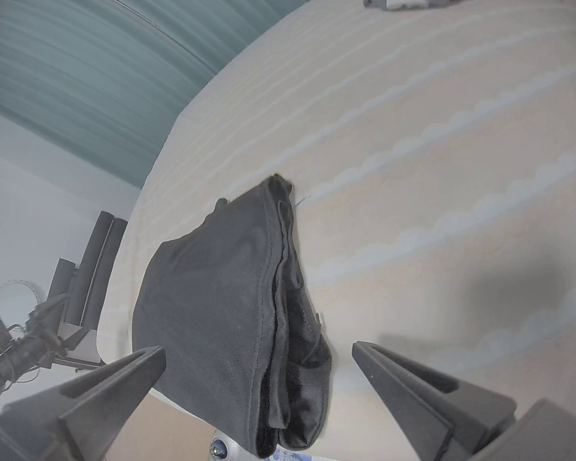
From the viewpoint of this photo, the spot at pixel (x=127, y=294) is 39.6 cm away.
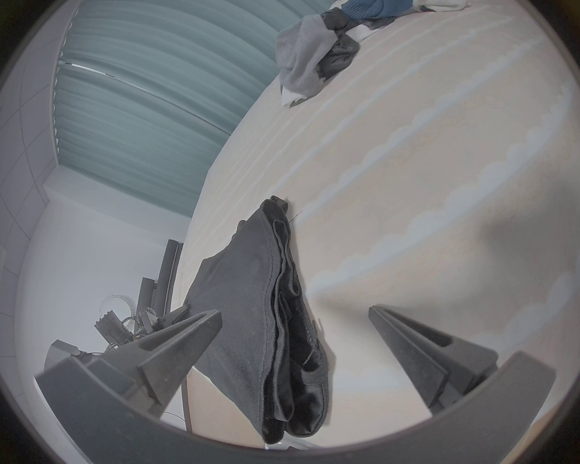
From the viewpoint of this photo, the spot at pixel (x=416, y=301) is 7.2 cm away.
